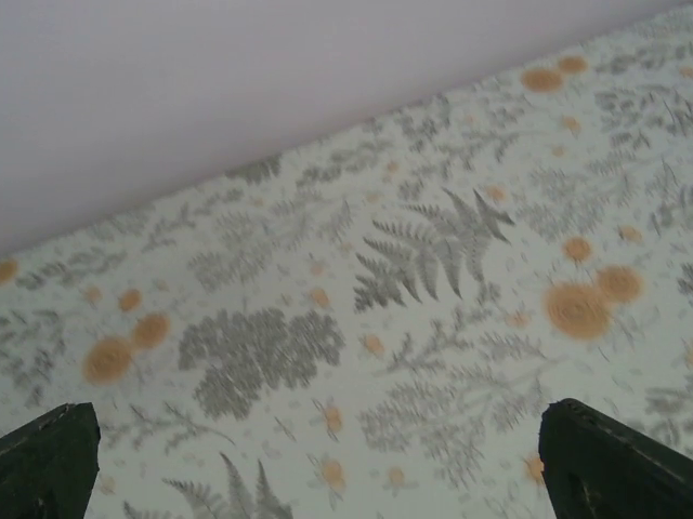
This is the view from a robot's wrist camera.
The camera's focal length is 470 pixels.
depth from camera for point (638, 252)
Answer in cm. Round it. 38 centimetres, roughly.
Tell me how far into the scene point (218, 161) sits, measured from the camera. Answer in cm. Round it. 46 centimetres or so.
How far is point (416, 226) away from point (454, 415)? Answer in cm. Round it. Somewhere around 16 centimetres.
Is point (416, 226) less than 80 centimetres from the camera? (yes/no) yes
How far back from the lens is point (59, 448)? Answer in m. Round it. The camera is 0.08 metres from point (59, 448).
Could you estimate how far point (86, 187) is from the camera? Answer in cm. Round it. Looks like 42 centimetres.
